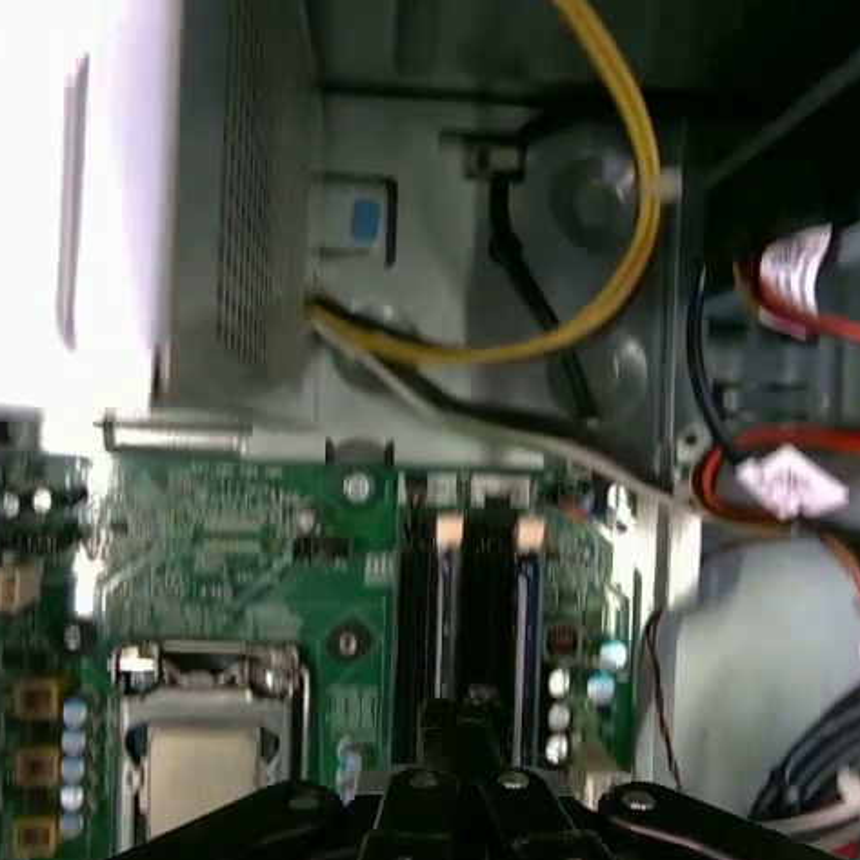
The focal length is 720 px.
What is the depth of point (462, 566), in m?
0.193
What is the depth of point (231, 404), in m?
0.086
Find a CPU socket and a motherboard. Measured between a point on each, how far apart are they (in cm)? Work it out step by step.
CPU socket: pixel (213, 713), depth ≈ 19.3 cm
Motherboard: pixel (111, 644), depth ≈ 19.6 cm
Difference in the image plane ≈ 3.4 cm
Depth difference = 19.6 - 19.3 = 0.3 cm
Distance = √(difference in the image plane² + depth difference²) = √(3.4² + 0.3²) = 3.4 cm
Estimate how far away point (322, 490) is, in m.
0.200
